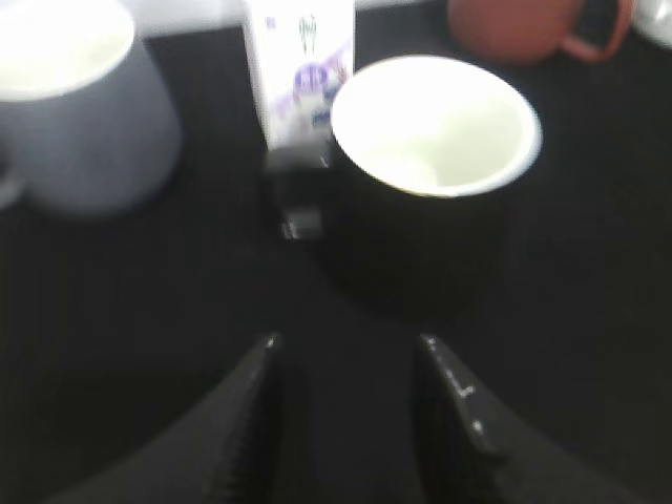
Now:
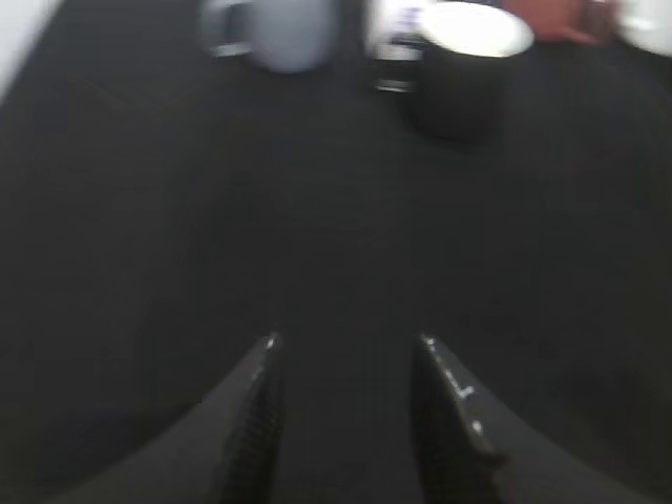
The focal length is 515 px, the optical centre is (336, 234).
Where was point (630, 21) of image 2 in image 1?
[656, 7]
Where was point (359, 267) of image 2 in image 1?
out of view
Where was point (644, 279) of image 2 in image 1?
out of view
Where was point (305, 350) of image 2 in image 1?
out of view
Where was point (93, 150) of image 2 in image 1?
out of view
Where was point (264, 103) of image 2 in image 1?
[63, 295]
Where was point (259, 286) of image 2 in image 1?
out of view
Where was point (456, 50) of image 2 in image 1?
[407, 188]
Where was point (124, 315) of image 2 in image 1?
out of view
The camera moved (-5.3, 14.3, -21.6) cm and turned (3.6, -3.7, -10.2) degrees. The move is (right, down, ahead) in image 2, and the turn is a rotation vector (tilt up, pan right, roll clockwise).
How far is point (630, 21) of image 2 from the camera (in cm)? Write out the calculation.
In image 1: (656, 7)
Lens distortion: small
Corrected for the turn = (656, 7) rotated by (-3.6, 3.7, 10.2) degrees = (730, 99)
Parallax in x = 730 − 630 = 100 px
Pixels from centre = 730 − 336 = 394 px
Depth = (focal length × move right − pixels from centre × move ahead) ÷ parallax = (515 × (-5.3) − 394 × (-21.6)) ÷ 100 = (-2729.5 − (-8510.4)) ÷ 100 = 5780.9 ÷ 100 = 57.8 cm
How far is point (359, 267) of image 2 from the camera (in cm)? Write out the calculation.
In image 1: out of view, so can't triangulate
Depth ≈ 35.8 cm
